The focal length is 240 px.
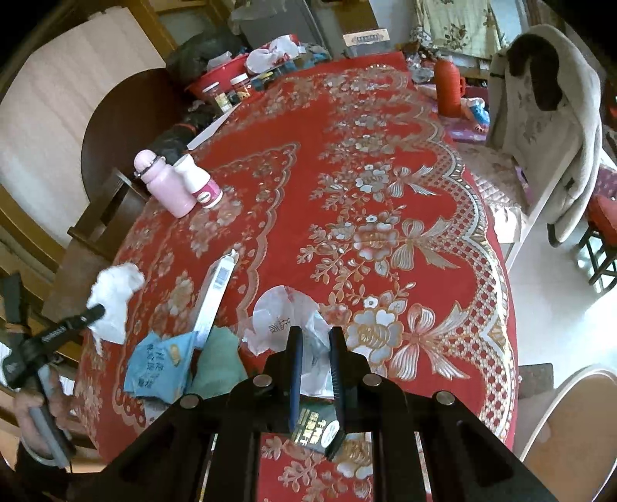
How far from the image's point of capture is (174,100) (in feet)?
3.371

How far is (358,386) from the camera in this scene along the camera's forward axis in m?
0.077

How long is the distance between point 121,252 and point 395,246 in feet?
2.247

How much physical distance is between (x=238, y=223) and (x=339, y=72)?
1.942ft

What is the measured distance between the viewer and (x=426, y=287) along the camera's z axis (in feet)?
0.667

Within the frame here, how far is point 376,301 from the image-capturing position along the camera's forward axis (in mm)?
215

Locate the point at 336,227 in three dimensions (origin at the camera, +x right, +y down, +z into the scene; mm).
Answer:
(30, -56, 277)

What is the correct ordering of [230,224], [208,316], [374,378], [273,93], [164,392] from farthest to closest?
[273,93]
[230,224]
[208,316]
[164,392]
[374,378]

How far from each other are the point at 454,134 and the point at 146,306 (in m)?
1.211

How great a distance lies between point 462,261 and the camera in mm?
201

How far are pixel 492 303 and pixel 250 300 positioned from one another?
253 millimetres

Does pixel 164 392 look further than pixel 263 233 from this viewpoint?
No

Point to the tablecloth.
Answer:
(385, 193)

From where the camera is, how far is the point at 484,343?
0.157m

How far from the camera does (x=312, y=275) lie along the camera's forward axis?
25.3 cm

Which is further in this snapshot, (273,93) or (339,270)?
(273,93)

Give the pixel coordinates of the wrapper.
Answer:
[281, 318]

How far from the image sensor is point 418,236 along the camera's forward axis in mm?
233

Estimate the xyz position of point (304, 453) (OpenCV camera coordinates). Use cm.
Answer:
(-0.6, 15.4, 16.3)
